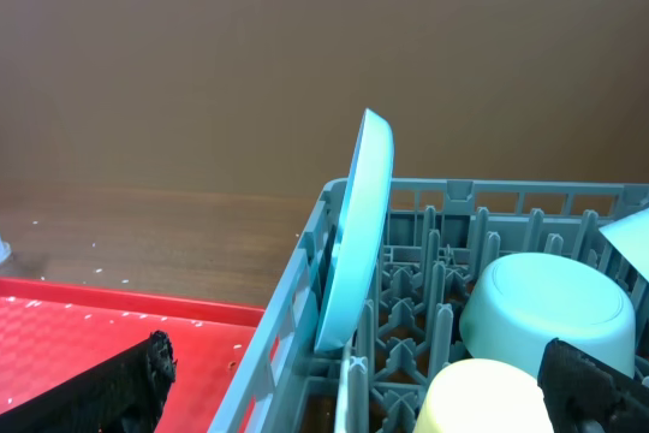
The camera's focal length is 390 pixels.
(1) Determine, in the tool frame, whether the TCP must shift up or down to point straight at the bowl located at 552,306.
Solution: down
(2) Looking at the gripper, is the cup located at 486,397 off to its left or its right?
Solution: right
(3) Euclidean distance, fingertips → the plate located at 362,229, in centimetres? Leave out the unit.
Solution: 10.2
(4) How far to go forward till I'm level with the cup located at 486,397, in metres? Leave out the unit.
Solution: 0.045
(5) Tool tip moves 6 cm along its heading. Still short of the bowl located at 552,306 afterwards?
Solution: Yes.
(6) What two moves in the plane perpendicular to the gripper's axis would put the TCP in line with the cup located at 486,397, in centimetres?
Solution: 5.5 right; 6.6 down
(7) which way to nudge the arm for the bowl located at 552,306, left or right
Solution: right
